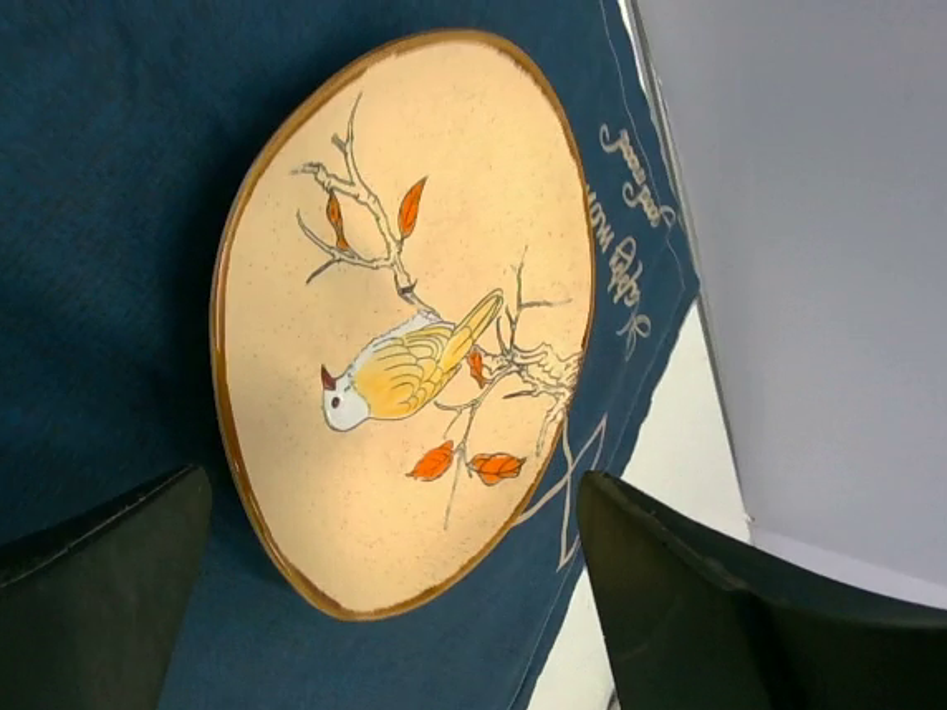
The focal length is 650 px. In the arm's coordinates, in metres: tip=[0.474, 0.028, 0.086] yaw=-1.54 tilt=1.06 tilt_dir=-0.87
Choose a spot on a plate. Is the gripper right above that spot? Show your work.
Plate: at (408, 315)
Where the gripper would land: (254, 439)
Error right in the picture ≈ 0.075 m
Error up in the picture ≈ 0.023 m
Picture right, in the arm's axes = (cos(yaw), sin(yaw)) = (cos(-1.54), sin(-1.54)) = (0.031, -1.000)
Picture up, in the arm's axes = (-sin(yaw), cos(yaw)) = (1.000, 0.031)
Move = error right * picture right + error up * picture up = 0.075 * (0.031, -1.000) + 0.023 * (1.000, 0.031) = (0.025, -0.074) m
Target = tip + move = (0.474, 0.028) + (0.025, -0.074) = (0.499, -0.046) m
Distance to move = sqrt(0.025^2 + (-0.074)^2) = 0.078 m
Lined up (within 0.02 m)? 0.078 >= 0.02, so no
